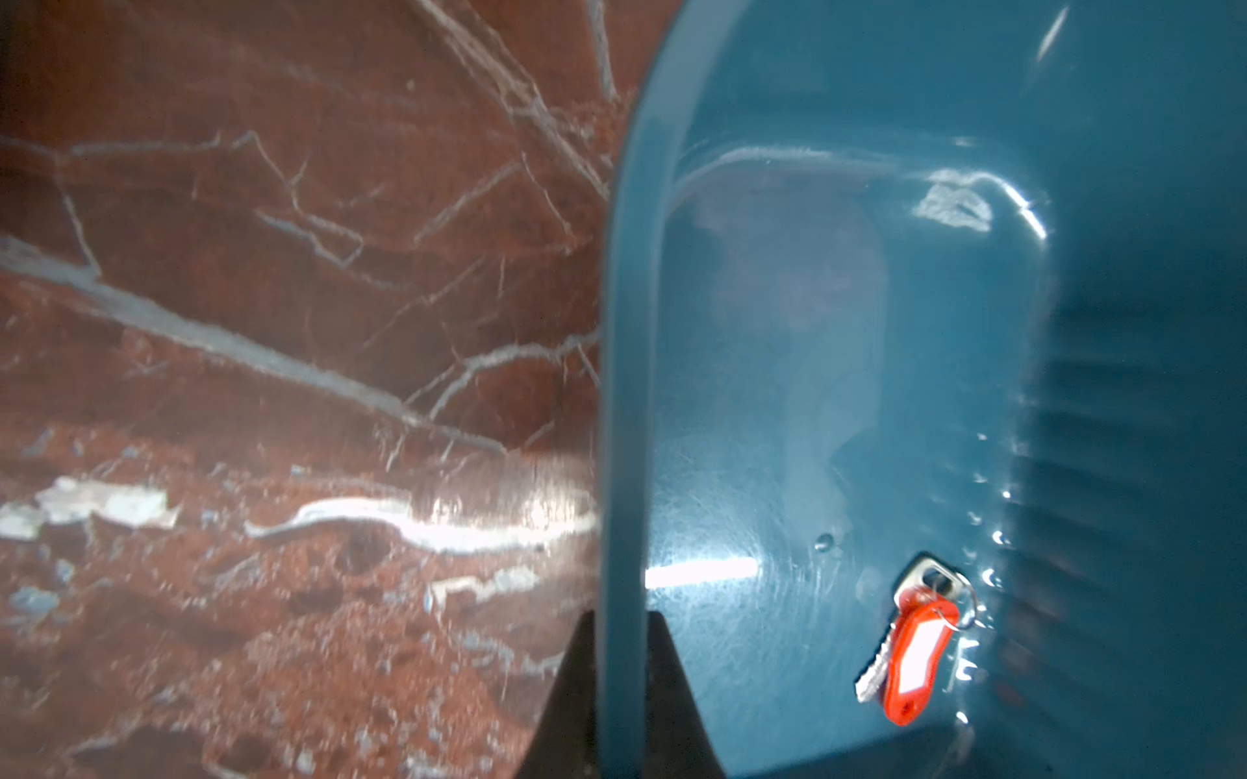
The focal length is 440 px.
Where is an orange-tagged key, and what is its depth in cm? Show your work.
Location: (929, 618)
Opposite edges: (890, 720), (936, 595)
Apparent span = sqrt((936 - 890)^2 + (720 - 595)^2) = 133 px
Physical span: about 5.0 cm
Distance = focal length * physical span / apparent span = 440 * 5.0 / 133 = 16.5 cm
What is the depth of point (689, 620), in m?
0.143
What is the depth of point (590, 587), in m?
0.147
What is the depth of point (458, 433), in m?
0.129
